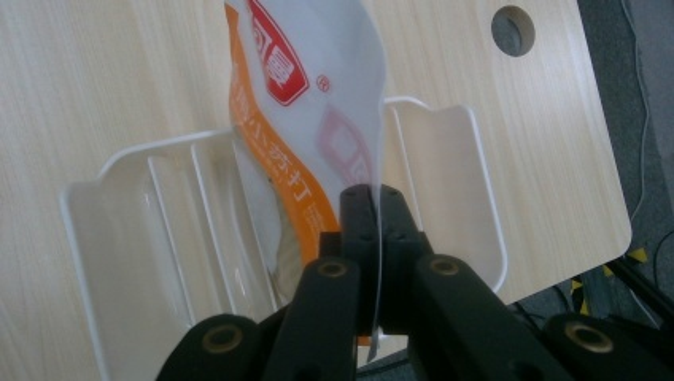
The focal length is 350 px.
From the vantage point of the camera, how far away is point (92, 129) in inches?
9.80

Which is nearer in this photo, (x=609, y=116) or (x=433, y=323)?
(x=433, y=323)

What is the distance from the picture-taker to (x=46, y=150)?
0.242 m

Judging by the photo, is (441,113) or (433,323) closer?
(433,323)

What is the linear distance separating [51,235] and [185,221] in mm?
89

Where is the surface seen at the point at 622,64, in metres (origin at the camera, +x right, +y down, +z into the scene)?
(0.891, -0.393, 1.069)

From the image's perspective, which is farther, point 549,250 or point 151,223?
point 549,250

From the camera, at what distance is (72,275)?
24.5 centimetres

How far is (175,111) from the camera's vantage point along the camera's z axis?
0.261 m

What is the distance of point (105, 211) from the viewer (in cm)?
20.1

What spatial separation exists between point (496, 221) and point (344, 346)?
0.191m

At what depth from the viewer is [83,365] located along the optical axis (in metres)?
0.245

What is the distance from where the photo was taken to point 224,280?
0.267m

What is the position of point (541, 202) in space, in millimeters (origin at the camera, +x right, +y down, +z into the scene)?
(197, 12, 331)

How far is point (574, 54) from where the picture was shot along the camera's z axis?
34.0 centimetres

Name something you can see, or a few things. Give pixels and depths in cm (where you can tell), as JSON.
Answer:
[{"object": "tray", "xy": [445, 151], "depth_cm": 25.0}, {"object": "bag", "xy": [302, 103]}]

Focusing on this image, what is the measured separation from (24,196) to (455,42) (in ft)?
1.185

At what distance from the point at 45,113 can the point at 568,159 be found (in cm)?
44.5
